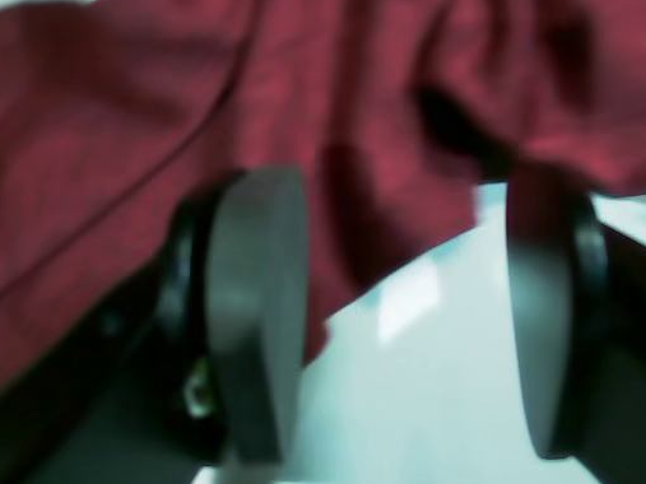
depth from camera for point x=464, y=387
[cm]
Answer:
Point x=464, y=387 sits about 16.7 cm away.
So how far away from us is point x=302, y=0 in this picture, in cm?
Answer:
That's 16.8 cm.
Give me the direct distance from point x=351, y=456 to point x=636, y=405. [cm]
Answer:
10.3 cm or so.
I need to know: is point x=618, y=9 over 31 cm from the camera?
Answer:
No
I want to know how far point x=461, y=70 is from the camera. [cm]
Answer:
Approximately 16.3 cm.
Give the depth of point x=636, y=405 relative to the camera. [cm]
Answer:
Roughly 7.5 cm from the viewpoint.
